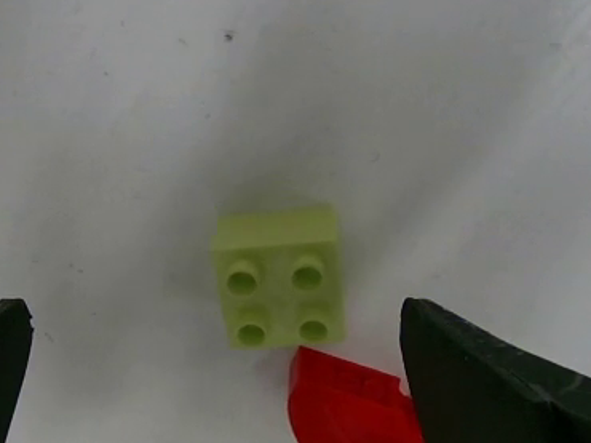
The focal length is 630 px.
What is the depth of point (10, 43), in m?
0.151
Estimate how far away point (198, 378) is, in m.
0.199
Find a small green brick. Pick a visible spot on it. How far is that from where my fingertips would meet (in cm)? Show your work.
Where the fingertips would meet: at (209, 312), depth ≈ 14.9 cm
Small green brick: at (278, 259), depth ≈ 15.3 cm
Ahead = object depth - fingertip depth = 15.3 - 14.9 = 0.4 cm
Right of the fingertips ≈ 1.7 cm
Down from the fingertips ≈ -1.2 cm
Distance = √(ahead² + right² + down²) = √(0.4² + 1.7² + (-1.2)²) = 2.1 cm
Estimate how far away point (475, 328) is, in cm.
12.0
